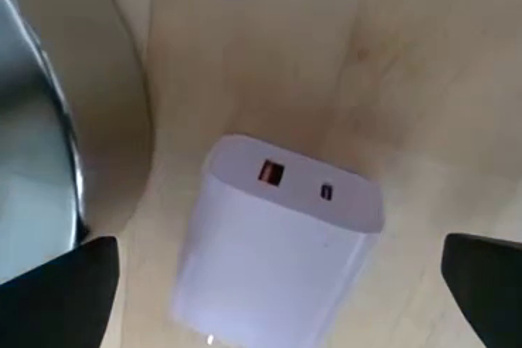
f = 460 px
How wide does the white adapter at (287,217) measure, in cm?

3.8 cm.

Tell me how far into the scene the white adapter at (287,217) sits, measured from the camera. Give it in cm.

9.5 cm.

